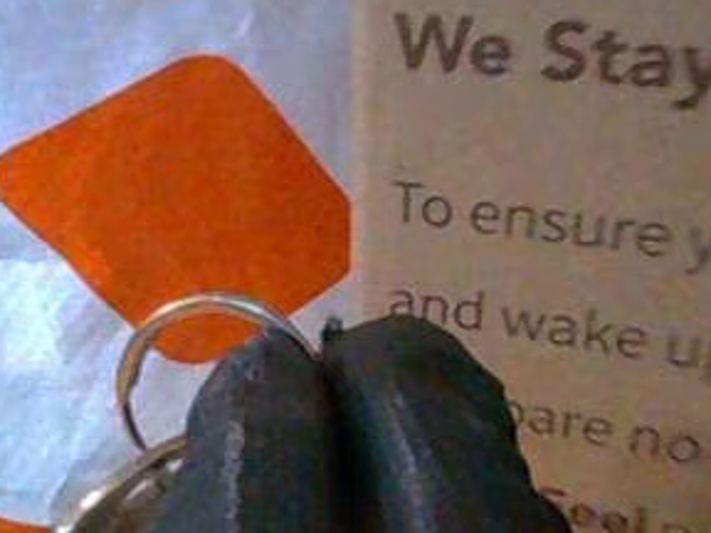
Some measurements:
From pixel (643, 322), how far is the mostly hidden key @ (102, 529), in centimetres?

About 6.6 centimetres, straight-line.

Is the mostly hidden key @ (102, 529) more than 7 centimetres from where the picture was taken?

Yes.

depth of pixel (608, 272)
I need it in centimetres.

Maybe 12.0 centimetres.

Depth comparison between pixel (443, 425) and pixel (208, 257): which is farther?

Pixel (208, 257), it's more distant.

